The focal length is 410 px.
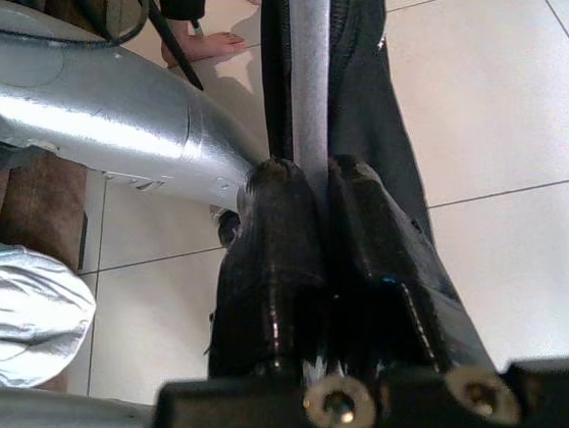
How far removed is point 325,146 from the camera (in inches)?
3.44

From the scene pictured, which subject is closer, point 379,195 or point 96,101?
point 379,195

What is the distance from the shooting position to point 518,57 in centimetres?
83.5

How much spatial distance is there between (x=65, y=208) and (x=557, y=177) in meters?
0.96

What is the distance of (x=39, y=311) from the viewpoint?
68.3cm

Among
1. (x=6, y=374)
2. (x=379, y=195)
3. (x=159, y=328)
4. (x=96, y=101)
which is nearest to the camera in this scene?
(x=379, y=195)

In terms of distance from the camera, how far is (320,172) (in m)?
0.09

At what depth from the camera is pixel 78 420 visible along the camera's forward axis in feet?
0.82

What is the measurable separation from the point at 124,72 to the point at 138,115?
0.03 meters

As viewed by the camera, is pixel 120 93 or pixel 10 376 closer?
pixel 120 93

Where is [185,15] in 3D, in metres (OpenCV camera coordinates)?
(-0.234, -0.466, 0.954)

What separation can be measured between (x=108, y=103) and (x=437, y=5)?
92.3 centimetres

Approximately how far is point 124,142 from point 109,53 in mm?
60

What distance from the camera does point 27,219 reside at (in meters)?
0.76

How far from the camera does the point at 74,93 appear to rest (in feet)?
0.85

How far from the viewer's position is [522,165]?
0.74 meters

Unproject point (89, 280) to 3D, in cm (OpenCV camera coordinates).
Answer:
(-42.4, 14.3, 89.2)

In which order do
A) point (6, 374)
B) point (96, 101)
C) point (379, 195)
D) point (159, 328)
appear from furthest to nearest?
1. point (159, 328)
2. point (6, 374)
3. point (96, 101)
4. point (379, 195)

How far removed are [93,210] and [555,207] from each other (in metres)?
0.95

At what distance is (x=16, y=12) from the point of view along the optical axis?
24.5cm

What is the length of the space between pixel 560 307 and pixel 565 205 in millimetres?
177

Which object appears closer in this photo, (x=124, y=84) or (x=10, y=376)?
(x=124, y=84)

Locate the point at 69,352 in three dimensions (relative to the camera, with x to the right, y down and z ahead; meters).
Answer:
(-0.371, 0.240, 0.712)
